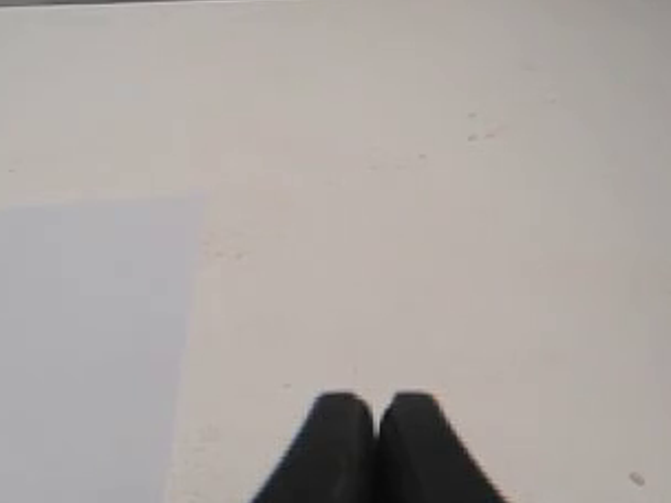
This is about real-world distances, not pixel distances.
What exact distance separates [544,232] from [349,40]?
0.214m

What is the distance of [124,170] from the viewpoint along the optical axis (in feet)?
1.683

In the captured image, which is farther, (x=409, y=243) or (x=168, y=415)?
(x=409, y=243)

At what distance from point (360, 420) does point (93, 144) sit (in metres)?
0.446

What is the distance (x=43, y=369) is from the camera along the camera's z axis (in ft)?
1.312

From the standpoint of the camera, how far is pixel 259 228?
468 millimetres

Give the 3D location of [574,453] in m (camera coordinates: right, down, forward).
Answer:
(0.078, 0.065, 0.352)

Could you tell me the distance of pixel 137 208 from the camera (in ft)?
1.594

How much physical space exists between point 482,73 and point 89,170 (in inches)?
8.24

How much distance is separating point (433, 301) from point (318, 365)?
5.6 centimetres

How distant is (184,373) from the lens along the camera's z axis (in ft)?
1.292

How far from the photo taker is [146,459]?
361 millimetres

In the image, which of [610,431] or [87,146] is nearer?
[610,431]

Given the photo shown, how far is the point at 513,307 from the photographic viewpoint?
0.414 m

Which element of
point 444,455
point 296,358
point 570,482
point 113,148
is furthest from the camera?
point 113,148

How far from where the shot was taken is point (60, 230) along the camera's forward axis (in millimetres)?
474

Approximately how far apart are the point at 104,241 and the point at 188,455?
0.443 ft

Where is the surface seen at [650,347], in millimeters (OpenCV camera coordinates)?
(113, 35, 391)

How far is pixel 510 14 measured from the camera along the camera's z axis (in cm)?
63.2

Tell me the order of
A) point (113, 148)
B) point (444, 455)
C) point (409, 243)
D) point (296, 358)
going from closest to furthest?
point (444, 455) < point (296, 358) < point (409, 243) < point (113, 148)

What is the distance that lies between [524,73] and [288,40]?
0.139 meters

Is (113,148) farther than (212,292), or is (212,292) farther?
(113,148)

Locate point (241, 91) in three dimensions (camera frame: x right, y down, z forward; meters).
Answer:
(-0.049, -0.084, 0.571)
